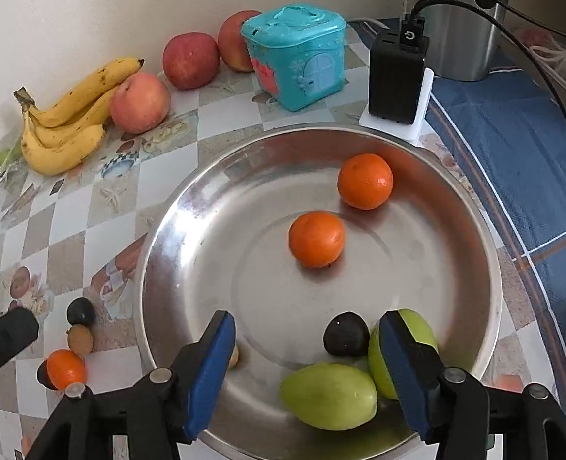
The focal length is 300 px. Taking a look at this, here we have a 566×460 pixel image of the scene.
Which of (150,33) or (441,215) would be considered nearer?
(441,215)

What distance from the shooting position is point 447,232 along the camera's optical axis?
183 mm

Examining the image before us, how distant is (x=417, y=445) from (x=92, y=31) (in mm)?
553

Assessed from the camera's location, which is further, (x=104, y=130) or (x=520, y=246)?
(x=104, y=130)

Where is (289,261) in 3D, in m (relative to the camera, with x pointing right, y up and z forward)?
(0.005, -0.022, 0.210)

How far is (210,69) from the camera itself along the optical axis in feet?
1.053

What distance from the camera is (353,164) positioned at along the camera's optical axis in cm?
20.0

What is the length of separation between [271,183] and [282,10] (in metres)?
0.170

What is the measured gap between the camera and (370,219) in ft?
0.695

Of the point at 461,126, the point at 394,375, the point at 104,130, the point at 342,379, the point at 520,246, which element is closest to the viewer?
the point at 394,375

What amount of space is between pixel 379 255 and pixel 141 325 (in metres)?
0.165

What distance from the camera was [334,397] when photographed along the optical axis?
133 millimetres

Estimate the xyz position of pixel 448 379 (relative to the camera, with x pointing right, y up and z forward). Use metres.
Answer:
(0.045, -0.041, 0.066)

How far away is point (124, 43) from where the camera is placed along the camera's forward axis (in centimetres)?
33.0

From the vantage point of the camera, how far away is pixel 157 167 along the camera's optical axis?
0.917 ft

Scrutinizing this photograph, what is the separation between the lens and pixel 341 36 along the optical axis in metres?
0.227

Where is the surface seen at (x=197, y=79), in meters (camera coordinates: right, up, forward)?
(-0.106, 0.181, 0.324)

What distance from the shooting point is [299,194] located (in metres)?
0.233

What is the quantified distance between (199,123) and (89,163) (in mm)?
158

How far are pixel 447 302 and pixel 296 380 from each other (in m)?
0.107

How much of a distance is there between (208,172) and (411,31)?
0.176 metres

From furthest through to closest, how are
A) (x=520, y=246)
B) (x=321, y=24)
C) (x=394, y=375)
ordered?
(x=321, y=24), (x=520, y=246), (x=394, y=375)

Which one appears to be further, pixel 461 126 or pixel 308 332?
pixel 461 126
